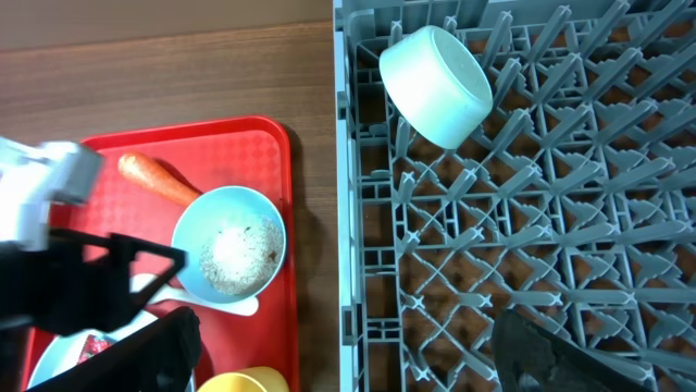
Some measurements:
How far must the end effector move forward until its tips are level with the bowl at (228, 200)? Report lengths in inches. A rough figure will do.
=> 11 in from the fingertips.
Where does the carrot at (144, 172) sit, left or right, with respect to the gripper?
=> Should be left.
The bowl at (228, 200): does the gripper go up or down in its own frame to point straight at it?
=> To aim directly at the bowl at (228, 200), the end effector must shift, in its own frame, down.
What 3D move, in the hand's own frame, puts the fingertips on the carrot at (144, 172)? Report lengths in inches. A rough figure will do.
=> Using the gripper's own axes, the move from the fingertips to the carrot at (144, 172) is 9 in to the left, 3 in down and 12 in forward.
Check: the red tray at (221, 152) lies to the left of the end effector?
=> Yes
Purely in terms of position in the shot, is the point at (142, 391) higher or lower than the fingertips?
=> In the shot, the point at (142, 391) appears lower than the fingertips.
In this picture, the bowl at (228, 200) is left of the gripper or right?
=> Left!
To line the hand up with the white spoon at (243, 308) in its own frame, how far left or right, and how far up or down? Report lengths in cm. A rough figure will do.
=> It's 11 cm to the left and 19 cm down.
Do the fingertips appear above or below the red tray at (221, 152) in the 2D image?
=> In the 2D image, the fingertips are below the red tray at (221, 152).
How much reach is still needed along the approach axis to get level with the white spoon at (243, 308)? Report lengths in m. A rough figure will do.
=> The white spoon at (243, 308) is 0.22 m ahead.
